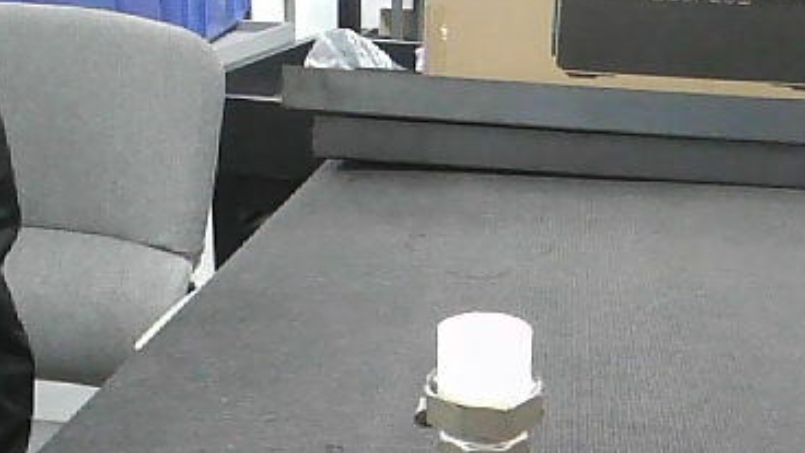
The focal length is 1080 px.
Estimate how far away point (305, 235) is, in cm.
77.9
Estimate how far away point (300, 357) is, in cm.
57.0
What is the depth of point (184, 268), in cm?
118.0
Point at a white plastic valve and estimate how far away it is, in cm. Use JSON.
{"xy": [482, 349], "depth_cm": 36.3}
